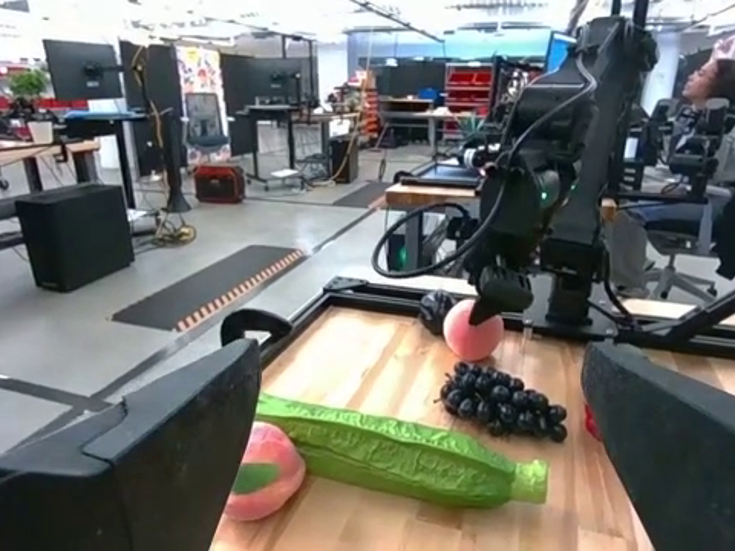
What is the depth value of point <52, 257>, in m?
3.092 m.
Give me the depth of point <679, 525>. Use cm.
7.6 cm.
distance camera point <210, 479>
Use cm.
8.3 cm.
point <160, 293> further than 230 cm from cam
Yes.
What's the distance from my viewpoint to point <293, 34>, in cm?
546.2 cm.
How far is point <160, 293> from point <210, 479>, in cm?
329.9 cm.
